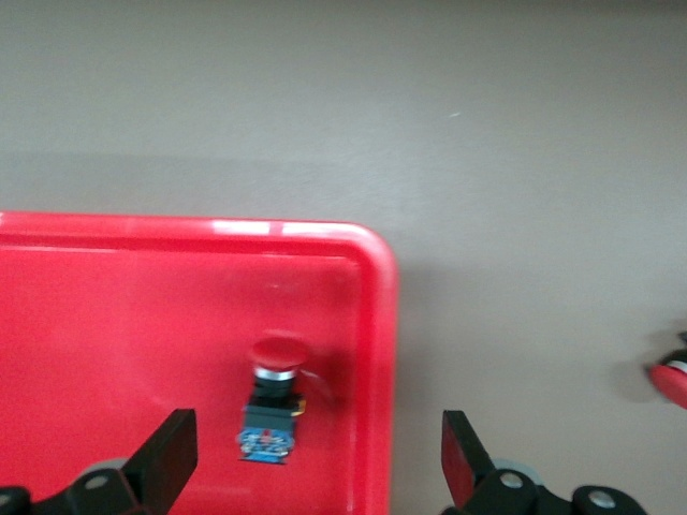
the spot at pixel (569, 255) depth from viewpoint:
30.4 cm.
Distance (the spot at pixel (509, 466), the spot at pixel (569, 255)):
16.4 cm.
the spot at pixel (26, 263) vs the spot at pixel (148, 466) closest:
The spot at pixel (148, 466).
